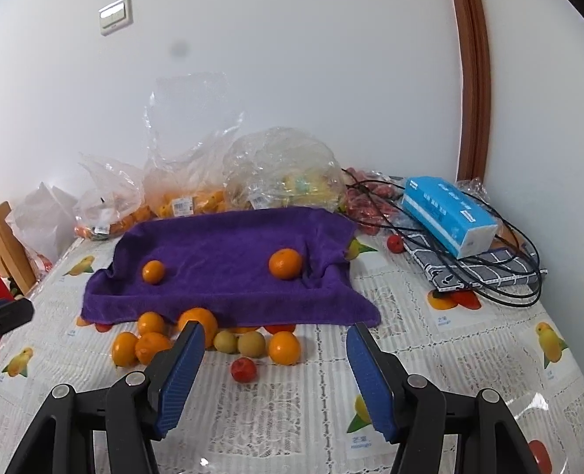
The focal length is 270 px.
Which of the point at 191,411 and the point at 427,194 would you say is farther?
the point at 427,194

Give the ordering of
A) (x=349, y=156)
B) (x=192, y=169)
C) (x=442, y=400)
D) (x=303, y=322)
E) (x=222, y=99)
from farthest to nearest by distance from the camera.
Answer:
(x=349, y=156)
(x=192, y=169)
(x=222, y=99)
(x=303, y=322)
(x=442, y=400)

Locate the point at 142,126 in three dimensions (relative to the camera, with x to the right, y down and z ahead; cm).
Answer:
(-34.9, -27.2, 53.6)

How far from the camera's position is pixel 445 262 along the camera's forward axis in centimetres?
32.8

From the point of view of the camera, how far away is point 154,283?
34.6cm

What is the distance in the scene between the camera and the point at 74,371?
218mm

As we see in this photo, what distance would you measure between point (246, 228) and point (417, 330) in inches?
12.22

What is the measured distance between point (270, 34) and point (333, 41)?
5.13 inches

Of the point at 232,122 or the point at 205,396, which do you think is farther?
the point at 232,122

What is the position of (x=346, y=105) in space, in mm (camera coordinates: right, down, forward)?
(120, -286, 529)

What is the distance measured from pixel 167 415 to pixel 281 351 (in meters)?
0.185

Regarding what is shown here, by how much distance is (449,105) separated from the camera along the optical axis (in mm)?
507

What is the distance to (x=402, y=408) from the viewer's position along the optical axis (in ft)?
0.205

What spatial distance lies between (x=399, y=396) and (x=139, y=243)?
0.459 m

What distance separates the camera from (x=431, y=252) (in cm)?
35.4

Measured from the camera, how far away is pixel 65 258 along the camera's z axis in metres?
0.442

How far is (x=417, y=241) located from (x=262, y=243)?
0.242 metres

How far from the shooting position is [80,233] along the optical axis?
19.45 inches

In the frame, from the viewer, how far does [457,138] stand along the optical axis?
546 millimetres

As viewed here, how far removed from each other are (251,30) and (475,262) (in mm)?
591

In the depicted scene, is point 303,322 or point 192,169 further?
point 192,169

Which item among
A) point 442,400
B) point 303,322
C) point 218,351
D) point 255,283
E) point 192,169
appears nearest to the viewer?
point 442,400

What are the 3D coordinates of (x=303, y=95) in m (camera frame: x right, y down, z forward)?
(0.029, -0.302, 0.519)
